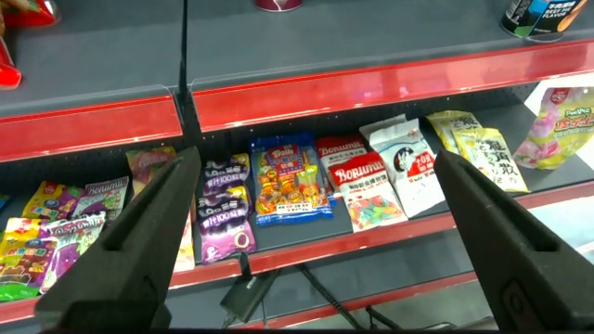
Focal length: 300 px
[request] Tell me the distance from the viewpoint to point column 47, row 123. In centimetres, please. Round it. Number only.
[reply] 28
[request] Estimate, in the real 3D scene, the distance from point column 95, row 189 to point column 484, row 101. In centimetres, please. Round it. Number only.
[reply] 104
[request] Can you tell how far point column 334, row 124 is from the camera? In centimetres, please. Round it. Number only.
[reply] 80
